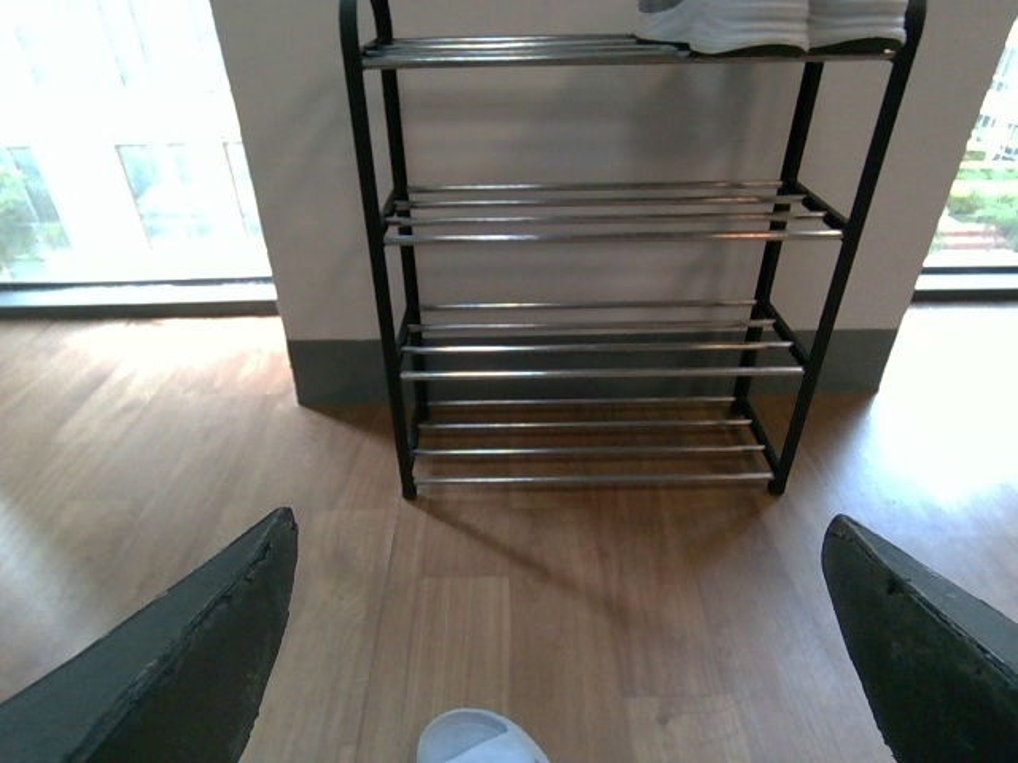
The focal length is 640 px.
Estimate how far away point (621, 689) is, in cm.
61.7
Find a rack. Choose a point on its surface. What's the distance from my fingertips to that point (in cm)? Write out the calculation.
Where the fingertips would meet: at (559, 531), depth ~ 10.0 cm
Rack: at (644, 420), depth ~ 99.2 cm
Ahead = object depth - fingertip depth = 99.2 - 10.0 = 89.2 cm
Right of the fingertips ~ 20.4 cm
Down from the fingertips ~ 2.7 cm
Total distance = sqrt(ahead**2 + right**2 + down**2) = sqrt(89.2**2 + 20.4**2 + 2.7**2) = 91.5 cm
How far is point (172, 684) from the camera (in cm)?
6.7
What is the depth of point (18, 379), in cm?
114.3
